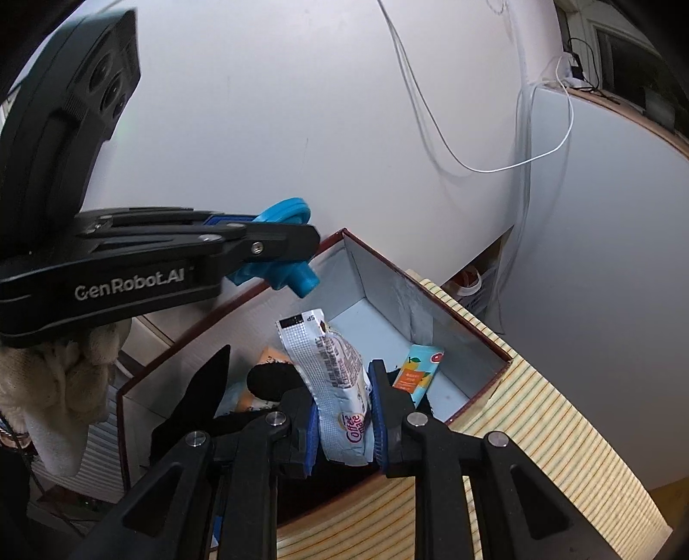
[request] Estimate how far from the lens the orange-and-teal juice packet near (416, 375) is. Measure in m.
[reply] 0.206 meters
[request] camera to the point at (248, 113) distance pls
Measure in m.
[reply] 0.156 meters
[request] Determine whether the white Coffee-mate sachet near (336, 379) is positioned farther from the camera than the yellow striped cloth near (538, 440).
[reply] no
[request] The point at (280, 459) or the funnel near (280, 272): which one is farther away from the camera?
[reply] the funnel near (280, 272)
